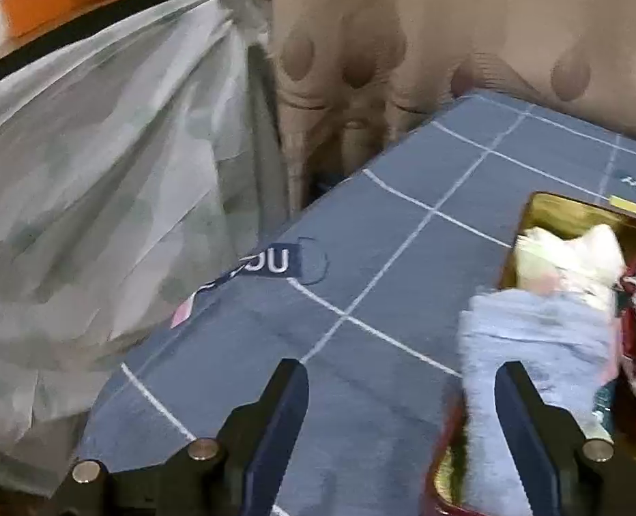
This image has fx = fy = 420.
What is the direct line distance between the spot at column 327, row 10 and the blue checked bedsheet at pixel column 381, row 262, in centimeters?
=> approximately 41.7 cm
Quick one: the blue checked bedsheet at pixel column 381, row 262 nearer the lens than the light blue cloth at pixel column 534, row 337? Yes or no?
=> no
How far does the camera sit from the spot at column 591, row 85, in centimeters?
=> approximately 40.5 cm
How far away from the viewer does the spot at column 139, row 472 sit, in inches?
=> approximately 3.0 in
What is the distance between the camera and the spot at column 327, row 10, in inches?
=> approximately 20.5 in
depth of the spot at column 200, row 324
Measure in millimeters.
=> approximately 270 mm
